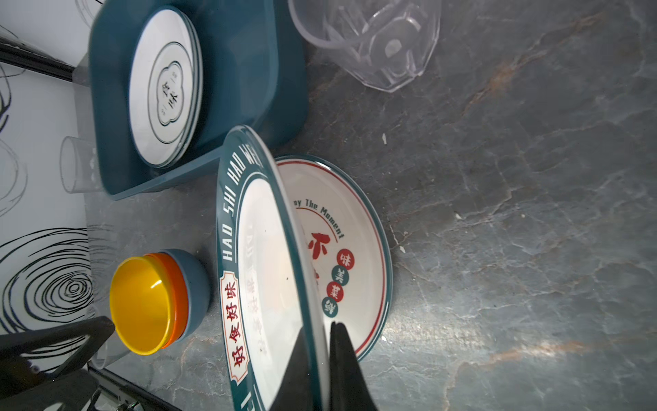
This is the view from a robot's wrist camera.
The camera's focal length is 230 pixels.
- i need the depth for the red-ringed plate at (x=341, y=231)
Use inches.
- Maybe 8.5 inches.
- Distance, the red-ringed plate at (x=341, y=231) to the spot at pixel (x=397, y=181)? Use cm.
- ~6.6 centimetres
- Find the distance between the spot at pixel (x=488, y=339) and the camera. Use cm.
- The spot at pixel (x=488, y=339) sits about 16.5 centimetres away.
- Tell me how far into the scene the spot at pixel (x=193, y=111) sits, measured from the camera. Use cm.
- That's 26.9 centimetres.
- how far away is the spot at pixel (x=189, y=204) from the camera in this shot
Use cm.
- The depth is 35.0 centimetres.
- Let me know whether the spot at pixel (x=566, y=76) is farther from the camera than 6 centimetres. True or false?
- true
